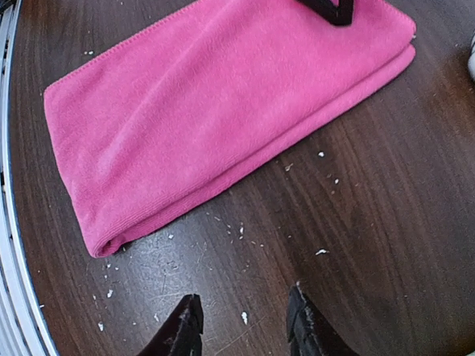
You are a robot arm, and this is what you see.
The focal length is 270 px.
**Question:** Relative to my fingertips, how far to the side is the pink cloth at (183, 108), in centimeters?
**Answer:** 4.2 centimetres to the left

**Question:** Along the gripper's pointing direction, would the pink cloth at (183, 108) lie beyond a 5 centimetres advance?
**Answer:** yes

**Question:** My hand camera: how far up or down to the pink cloth at (183, 108) from my aim, in centimeters?
**Answer:** 4.6 centimetres up

